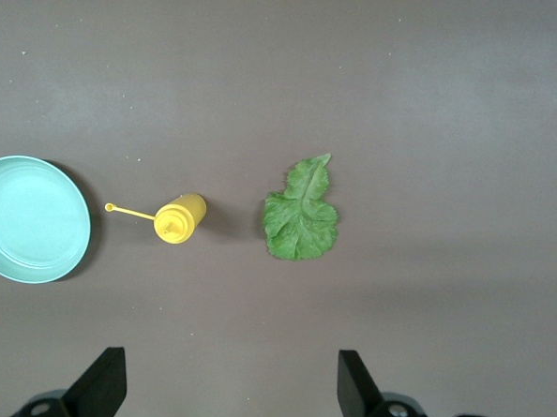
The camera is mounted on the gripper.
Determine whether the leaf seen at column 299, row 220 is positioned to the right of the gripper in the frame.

yes

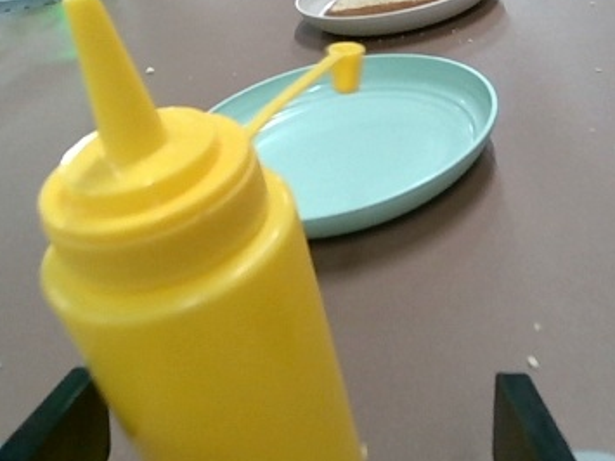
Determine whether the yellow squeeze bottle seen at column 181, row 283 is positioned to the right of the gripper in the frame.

no

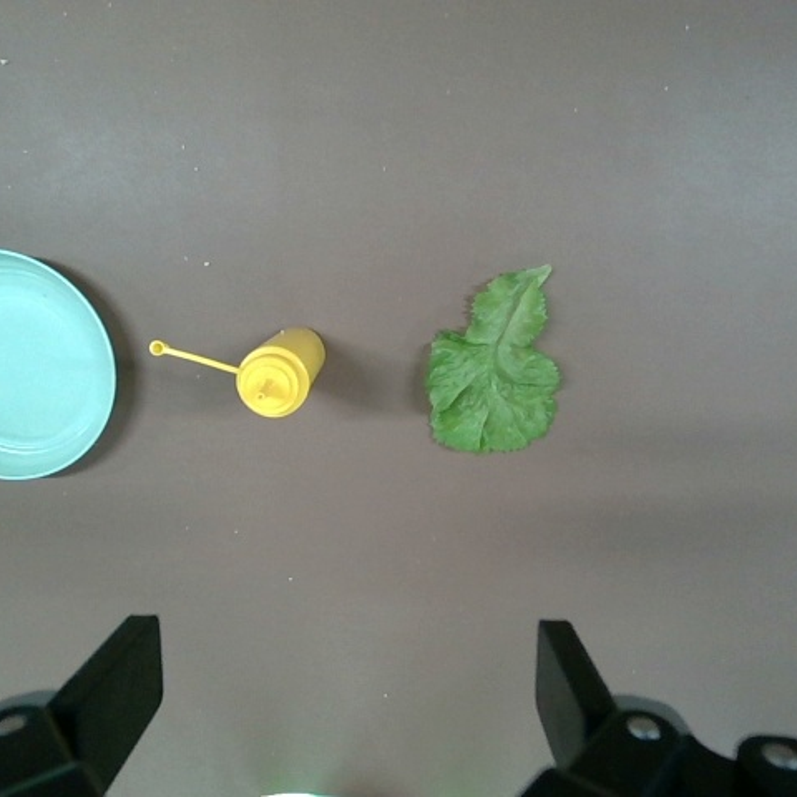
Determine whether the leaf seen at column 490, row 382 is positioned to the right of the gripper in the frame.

yes

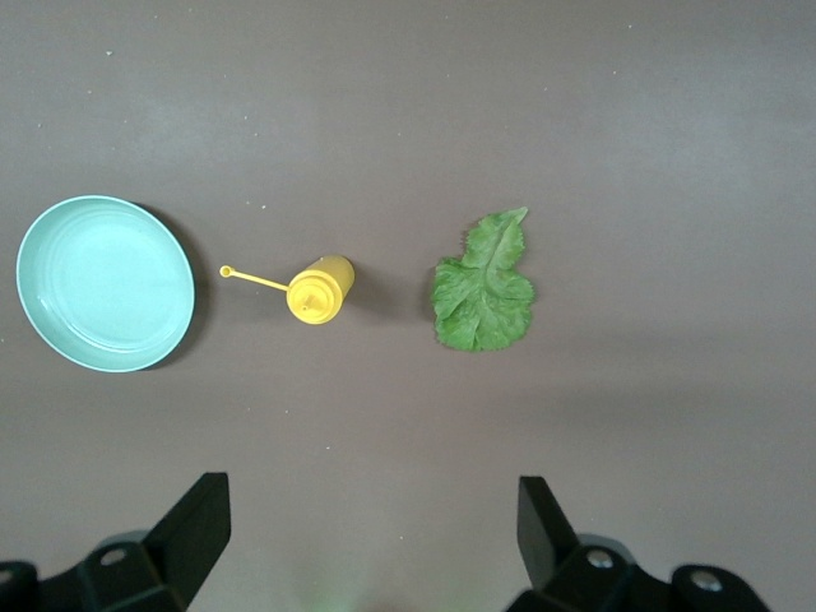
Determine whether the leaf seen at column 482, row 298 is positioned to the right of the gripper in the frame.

yes

